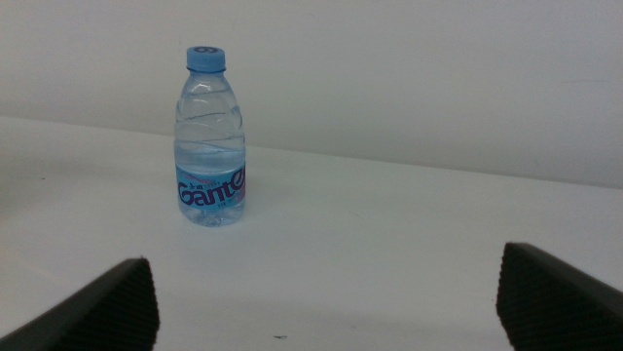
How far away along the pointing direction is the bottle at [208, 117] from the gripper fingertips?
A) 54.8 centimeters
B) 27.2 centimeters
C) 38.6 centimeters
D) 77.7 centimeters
B
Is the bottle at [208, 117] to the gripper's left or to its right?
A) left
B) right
A
